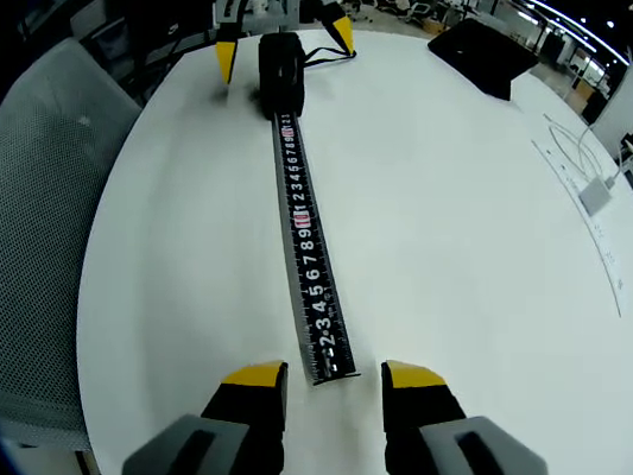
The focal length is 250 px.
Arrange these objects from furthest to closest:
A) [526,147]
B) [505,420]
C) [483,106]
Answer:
[483,106], [526,147], [505,420]

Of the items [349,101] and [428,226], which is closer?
[428,226]

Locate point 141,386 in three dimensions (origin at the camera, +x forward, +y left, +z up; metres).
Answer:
(0.120, 0.122, -0.100)

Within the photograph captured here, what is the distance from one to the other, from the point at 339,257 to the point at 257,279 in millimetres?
56

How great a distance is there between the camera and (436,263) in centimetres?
16.7

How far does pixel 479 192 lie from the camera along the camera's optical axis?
20.2 centimetres

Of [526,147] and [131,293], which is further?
[526,147]

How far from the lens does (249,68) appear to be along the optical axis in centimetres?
32.2

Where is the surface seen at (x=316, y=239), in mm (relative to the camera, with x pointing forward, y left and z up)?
(159, 0, -1)

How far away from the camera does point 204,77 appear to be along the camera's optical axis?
0.32 m

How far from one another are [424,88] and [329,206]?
0.27 metres

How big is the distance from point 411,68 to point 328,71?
6.14 inches

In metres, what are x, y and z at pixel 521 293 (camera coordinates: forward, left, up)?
(0.153, -0.169, -0.045)

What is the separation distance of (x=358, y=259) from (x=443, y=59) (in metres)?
0.51

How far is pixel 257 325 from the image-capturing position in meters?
0.15

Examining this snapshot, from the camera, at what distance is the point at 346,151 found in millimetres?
219

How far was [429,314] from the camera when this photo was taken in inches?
5.86

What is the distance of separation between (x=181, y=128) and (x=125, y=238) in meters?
0.14

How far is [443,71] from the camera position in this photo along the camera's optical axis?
349mm

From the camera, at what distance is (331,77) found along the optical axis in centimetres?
29.8

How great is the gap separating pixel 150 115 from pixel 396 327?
38.8 centimetres

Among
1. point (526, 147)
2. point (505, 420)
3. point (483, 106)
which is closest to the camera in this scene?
point (505, 420)

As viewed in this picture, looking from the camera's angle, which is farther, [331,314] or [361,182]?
[361,182]
